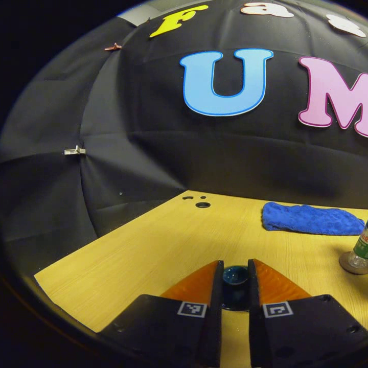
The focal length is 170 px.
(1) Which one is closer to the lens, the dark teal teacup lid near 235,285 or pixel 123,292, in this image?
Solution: dark teal teacup lid near 235,285
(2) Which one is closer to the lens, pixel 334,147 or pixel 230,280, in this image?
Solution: pixel 230,280
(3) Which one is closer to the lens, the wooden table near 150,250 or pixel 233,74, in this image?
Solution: wooden table near 150,250
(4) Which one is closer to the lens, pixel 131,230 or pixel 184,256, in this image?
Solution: pixel 184,256
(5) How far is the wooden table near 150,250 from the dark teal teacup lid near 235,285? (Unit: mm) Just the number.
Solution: 280
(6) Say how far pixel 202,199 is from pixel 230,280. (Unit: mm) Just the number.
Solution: 554
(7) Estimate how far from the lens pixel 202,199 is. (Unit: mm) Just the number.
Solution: 656
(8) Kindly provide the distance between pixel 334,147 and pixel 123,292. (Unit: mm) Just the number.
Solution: 693
